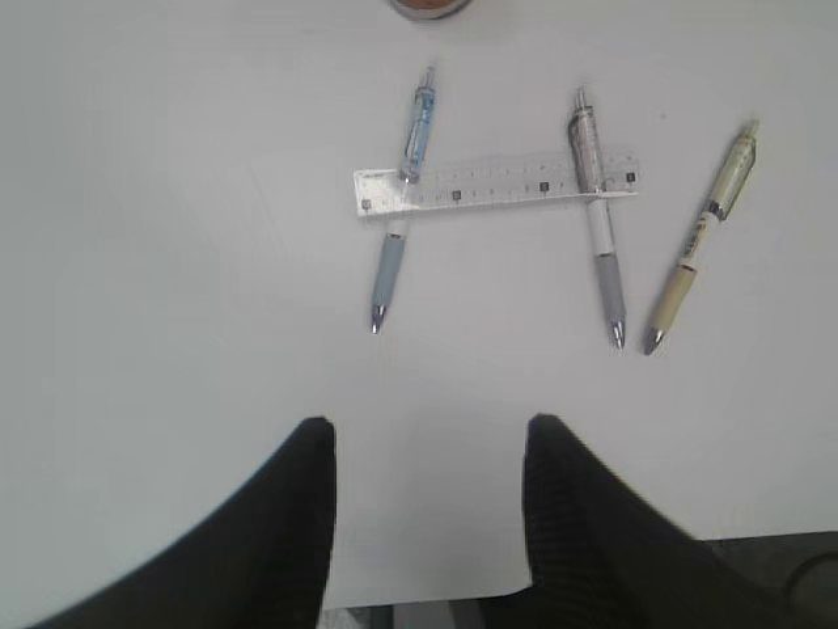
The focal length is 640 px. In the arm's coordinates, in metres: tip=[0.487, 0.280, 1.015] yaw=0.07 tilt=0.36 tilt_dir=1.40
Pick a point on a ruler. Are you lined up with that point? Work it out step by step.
Ruler: pixel (540, 177)
Spot straight below the gripper: (388, 340)
Offset right in the picture ≈ 0.086 m
Offset up in the picture ≈ 0.092 m
Picture right, in the arm's axes = (cos(yaw), sin(yaw)) = (cos(0.07), sin(0.07)) = (0.998, 0.070)
Picture up, in the arm's axes = (-sin(yaw), cos(yaw)) = (-0.070, 0.998)
Move = offset right × picture right + offset up × picture up = 0.086 × (0.998, 0.070) + 0.092 × (-0.070, 0.998) = (0.079, 0.098) m
Target = tip + move = (0.487, 0.280) + (0.079, 0.098) = (0.566, 0.378) m
Distance to move = √(0.079² + 0.098²) = 0.126 m
Lined up (within 0.02 m)? 0.126 ≥ 0.02, so no
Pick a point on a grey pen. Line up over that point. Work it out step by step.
Grey pen: pixel (426, 92)
Spot straight below the gripper: (388, 340)
Offset right in the picture ≈ 0.020 m
Offset up in the picture ≈ 0.137 m
Picture right, in the arm's axes = (cos(yaw), sin(yaw)) = (cos(0.07), sin(0.07)) = (0.998, 0.070)
Picture up, in the arm's axes = (-sin(yaw), cos(yaw)) = (-0.070, 0.998)
Move = offset right × picture right + offset up × picture up = 0.020 × (0.998, 0.070) + 0.137 × (-0.070, 0.998) = (0.010, 0.138) m
Target = tip + move = (0.487, 0.280) + (0.010, 0.138) = (0.497, 0.418) m
Distance to move = √(0.010² + 0.138²) = 0.138 m
Lined up before the move (within 0.02 m)? 0.138 ≥ 0.02, so no
